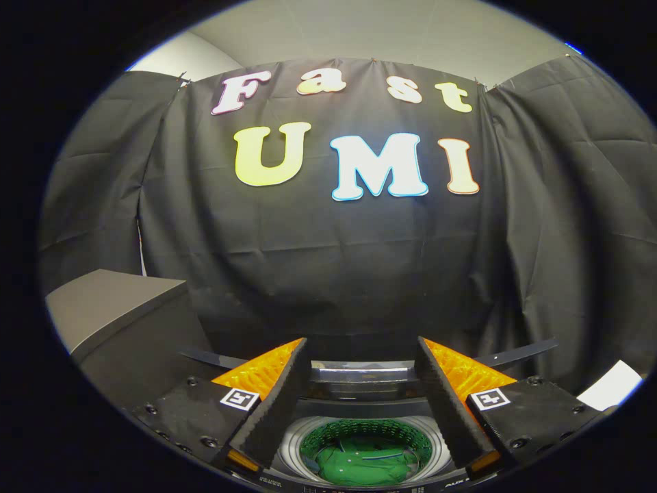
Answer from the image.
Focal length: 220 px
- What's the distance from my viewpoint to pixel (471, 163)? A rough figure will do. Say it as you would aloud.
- Seven hundred sixty-eight millimetres
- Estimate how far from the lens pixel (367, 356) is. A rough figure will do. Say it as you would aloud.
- Eight hundred sixty-four millimetres
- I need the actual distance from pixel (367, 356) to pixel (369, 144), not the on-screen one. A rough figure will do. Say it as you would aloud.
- One thousand twenty-three millimetres
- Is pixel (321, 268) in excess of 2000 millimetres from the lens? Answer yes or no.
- No
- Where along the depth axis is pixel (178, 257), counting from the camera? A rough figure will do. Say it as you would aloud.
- Eight hundred twenty-one millimetres
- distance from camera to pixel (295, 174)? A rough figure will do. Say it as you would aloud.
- Eight hundred forty millimetres
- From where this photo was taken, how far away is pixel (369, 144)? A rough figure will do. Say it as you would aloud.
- Seven hundred ninety-four millimetres
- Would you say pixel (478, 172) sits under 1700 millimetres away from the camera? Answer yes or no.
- Yes
